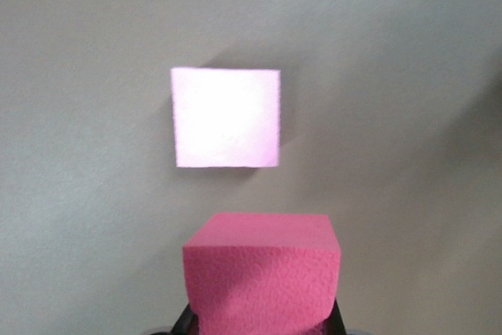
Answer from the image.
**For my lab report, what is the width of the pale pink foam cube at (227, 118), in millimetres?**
My estimate is 64 millimeters.

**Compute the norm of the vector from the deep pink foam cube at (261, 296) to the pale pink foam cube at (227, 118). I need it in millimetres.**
I'd say 121 millimeters.

